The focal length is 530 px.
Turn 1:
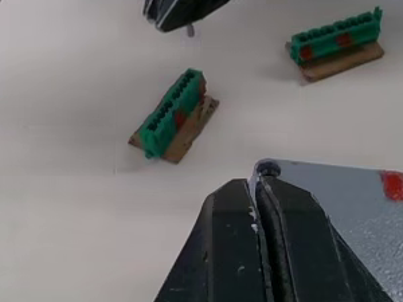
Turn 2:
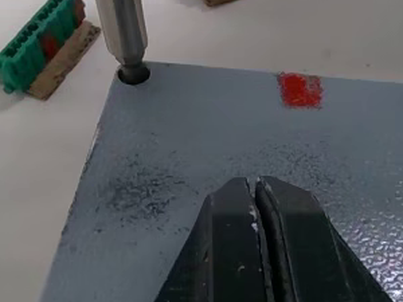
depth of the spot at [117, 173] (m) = 0.11
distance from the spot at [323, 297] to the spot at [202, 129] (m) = 0.06
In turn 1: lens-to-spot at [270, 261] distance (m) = 0.07
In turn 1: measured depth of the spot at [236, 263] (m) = 0.07
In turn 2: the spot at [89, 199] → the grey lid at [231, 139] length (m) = 0.03
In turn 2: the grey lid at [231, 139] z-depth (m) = 0.11
